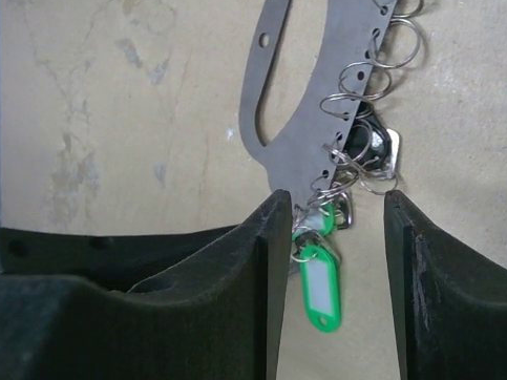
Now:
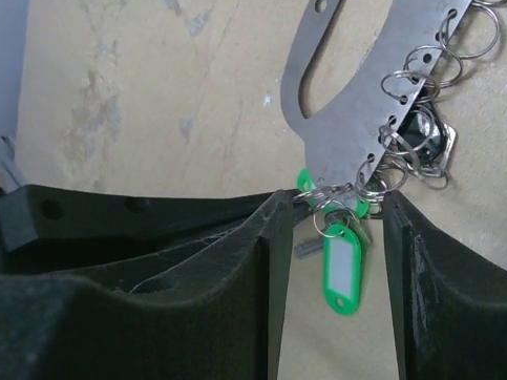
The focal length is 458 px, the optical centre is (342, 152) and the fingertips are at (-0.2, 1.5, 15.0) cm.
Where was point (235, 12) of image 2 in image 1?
[190, 56]
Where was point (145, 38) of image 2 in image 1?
[112, 94]
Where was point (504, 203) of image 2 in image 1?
[451, 192]
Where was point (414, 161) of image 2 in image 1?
[359, 172]
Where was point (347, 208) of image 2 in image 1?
[312, 228]
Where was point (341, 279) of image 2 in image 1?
[321, 298]
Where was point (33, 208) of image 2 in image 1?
[0, 247]
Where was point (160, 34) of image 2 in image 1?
[125, 88]
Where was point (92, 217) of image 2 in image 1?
[56, 255]
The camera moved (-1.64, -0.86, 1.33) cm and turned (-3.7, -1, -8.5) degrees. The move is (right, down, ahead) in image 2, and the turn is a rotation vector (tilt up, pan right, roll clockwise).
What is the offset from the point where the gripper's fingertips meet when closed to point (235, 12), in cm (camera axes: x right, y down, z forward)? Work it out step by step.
In image 1: (190, 56)
Lens distortion: small
Corrected for the turn = (190, 56) rotated by (3.7, 1, 8.5) degrees = (214, 4)
Parallax in x = 214 - 235 = -21 px
Pixels from centre = 214 - 342 = -128 px
Depth = (focal length × move right - pixels from centre × move ahead) / parallax = (458 × (-1.64) - (-128) × 1.33) / (-21) = (-751.12 - (-170.24)) / (-21) = -580.88 / (-21) = 27.7 cm
Right of the camera = (x - centre x) × depth / focal length = (235 - 342) × 27.7 / 458 = -6.5 cm
Down from the camera = (y - centre y) × depth / focal length = (12 - 152) × 27.7 / 458 = -8.5 cm
Offset = (right, down, depth) - fingertips = (-6.5, -8.5, 27.7) - (-0.2, 1.5, 15.0) = (-6.3, -10.0, 12.7) cm
If I closed now, would that point be between the fingertips? no
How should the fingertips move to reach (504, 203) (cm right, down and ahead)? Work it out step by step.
In image 1: (451, 192)
Lens distortion: small
Corrected for the turn = (451, 192) rotated by (3.7, 1, 8.5) degrees = (454, 179)
Parallax in x = 454 - 504 = -50 px
Pixels from centre = 454 - 342 = 112 px
Depth = (focal length × move right - pixels from centre × move ahead) / parallax = (458 × (-1.64) - 112 × 1.33) / (-50) = (-751.12 - 148.96) / (-50) = -900.08 / (-50) = 18.0 cm
Right of the camera = (x - centre x) × depth / focal length = (504 - 342) × 18.0 / 458 = 6.4 cm
Down from the camera = (y - centre y) × depth / focal length = (203 - 152) × 18.0 / 458 = 2.0 cm
Offset = (right, down, depth) - fingertips = (6.4, 2.0, 18.0) - (-0.2, 1.5, 15.0) = (6.6, 0.5, 3.0) cm
If I closed now, would that point be between the fingertips? no
